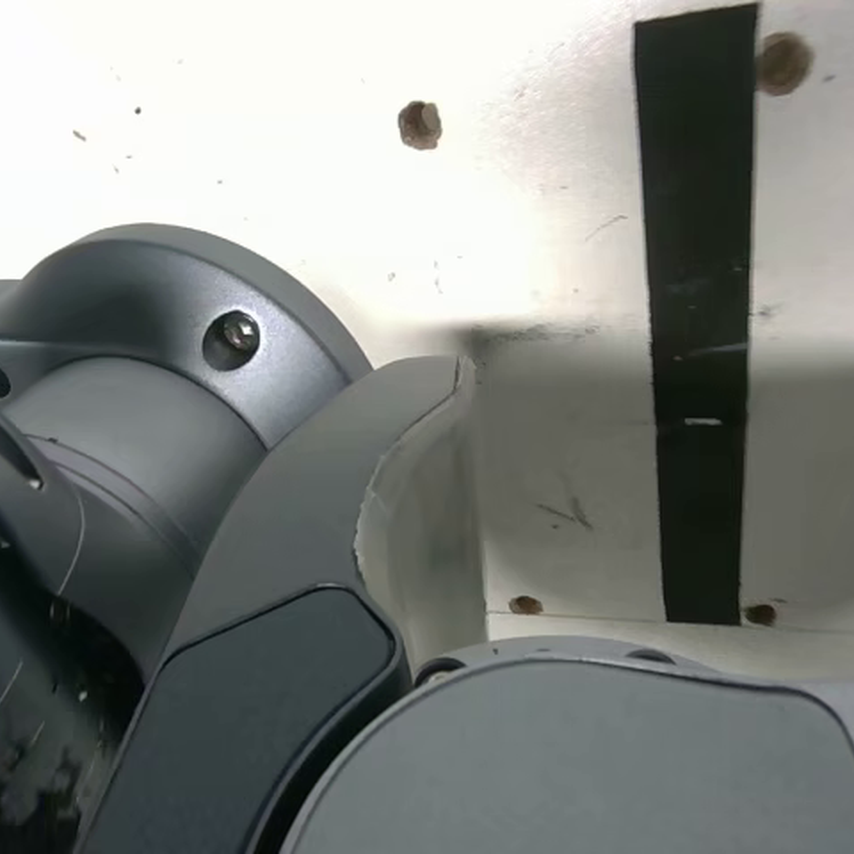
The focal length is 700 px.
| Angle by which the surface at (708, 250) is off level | 0° |
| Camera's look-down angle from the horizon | 51° |
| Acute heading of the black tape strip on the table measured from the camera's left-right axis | 77° |
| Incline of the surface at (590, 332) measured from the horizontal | 0° |
